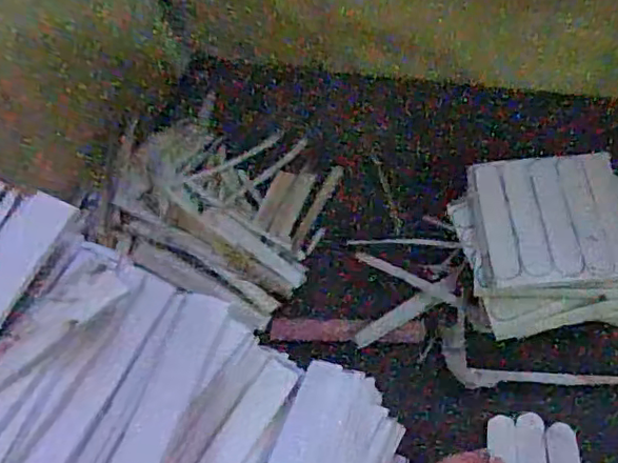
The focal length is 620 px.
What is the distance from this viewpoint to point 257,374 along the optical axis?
33.4cm

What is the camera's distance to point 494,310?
0.354 metres

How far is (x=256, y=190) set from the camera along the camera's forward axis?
495 mm

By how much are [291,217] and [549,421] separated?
0.236 m

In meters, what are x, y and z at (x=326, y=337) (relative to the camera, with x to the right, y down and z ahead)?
(0.013, 0.069, 0.402)

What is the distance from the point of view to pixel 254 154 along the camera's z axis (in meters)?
0.517

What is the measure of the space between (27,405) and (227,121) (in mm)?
296

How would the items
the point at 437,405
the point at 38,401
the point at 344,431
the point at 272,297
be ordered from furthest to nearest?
the point at 272,297, the point at 437,405, the point at 344,431, the point at 38,401

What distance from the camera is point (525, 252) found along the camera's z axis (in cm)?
35.9

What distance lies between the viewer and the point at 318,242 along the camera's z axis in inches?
18.03

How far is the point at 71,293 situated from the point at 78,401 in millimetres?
46

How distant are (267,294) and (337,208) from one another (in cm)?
8.9

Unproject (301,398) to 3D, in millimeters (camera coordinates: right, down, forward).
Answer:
(-3, 89, 331)

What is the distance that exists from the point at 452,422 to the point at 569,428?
69 mm

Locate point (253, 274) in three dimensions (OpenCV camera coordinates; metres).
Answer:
(-0.036, 0.030, 0.441)

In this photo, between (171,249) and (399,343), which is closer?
(399,343)

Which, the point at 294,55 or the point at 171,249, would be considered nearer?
the point at 171,249

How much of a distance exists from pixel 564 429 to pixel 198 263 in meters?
0.261

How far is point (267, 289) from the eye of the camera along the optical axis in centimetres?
43.3

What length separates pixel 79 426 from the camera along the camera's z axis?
0.925 feet

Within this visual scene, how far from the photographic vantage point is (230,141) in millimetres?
518

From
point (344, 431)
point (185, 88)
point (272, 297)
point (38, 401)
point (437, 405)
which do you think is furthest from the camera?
point (185, 88)

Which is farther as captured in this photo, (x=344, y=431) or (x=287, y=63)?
(x=287, y=63)
